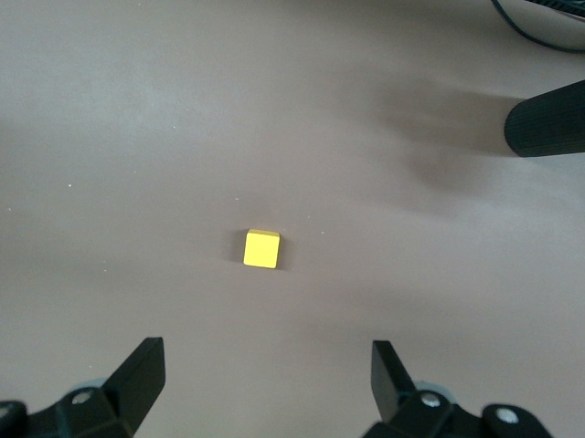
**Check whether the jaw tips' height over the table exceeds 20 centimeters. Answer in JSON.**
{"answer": true}

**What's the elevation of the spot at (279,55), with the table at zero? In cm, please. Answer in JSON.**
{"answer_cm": 0.0}

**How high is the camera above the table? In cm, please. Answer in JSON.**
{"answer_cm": 58.0}

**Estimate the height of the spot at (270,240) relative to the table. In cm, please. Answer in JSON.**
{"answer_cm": 4.8}

